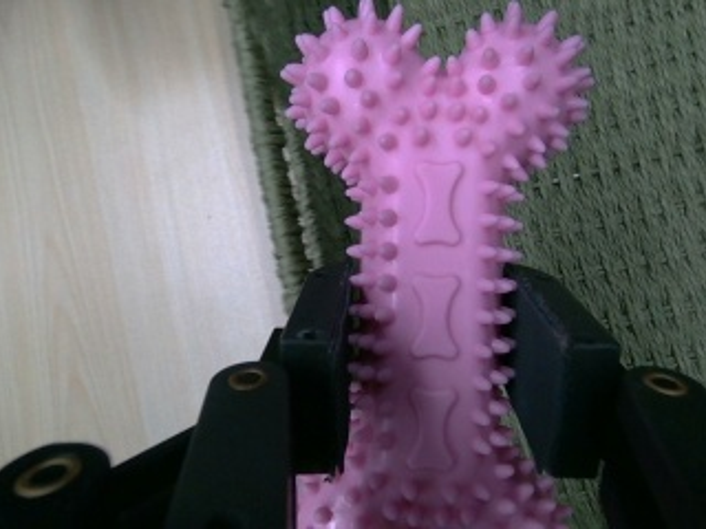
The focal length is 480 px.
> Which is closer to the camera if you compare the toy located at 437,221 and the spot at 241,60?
The toy located at 437,221
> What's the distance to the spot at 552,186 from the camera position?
24.6 cm
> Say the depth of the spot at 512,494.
7.4 cm
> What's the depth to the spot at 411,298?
7.8 cm
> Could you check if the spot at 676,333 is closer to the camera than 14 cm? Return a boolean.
False
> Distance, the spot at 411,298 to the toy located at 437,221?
1.3 cm
